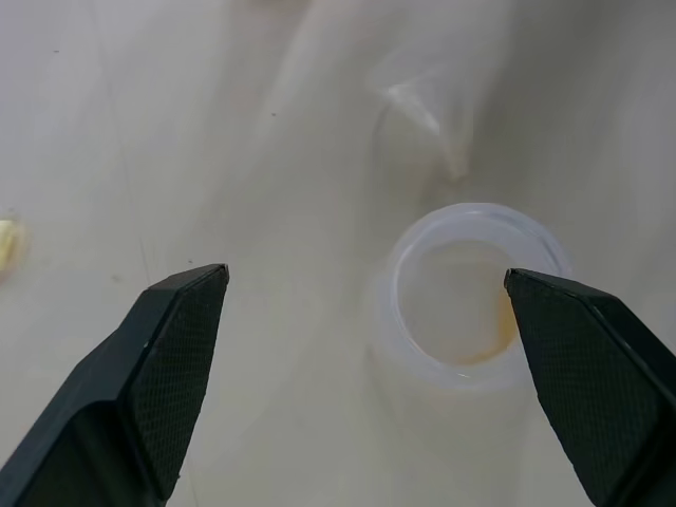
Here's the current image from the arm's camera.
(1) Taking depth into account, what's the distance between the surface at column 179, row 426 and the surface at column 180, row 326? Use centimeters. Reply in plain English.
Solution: The direct distance between the surface at column 179, row 426 and the surface at column 180, row 326 works out to 1.7 cm.
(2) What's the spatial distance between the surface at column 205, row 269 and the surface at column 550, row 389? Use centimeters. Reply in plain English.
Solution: The straight-line distance between the surface at column 205, row 269 and the surface at column 550, row 389 is 7.5 cm.
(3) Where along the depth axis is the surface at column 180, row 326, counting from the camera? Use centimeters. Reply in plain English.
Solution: Judging by eye, the surface at column 180, row 326 is 7.1 cm from the camera.
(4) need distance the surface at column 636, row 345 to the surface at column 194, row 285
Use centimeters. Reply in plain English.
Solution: Measured in 3D, the distance from the surface at column 636, row 345 to the surface at column 194, row 285 is 7.4 cm.
